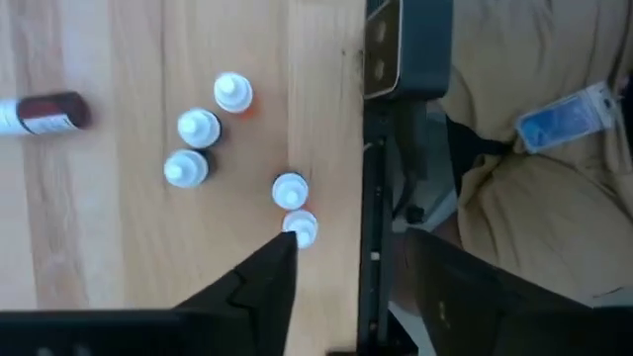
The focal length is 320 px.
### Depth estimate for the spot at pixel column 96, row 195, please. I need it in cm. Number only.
17.4

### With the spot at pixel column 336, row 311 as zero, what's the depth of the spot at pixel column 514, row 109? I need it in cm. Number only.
26.3

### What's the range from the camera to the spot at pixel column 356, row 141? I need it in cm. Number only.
19.1

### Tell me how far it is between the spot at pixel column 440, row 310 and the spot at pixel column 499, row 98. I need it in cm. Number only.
47.5

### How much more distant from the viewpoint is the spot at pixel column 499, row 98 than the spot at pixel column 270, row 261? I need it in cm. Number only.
38.6

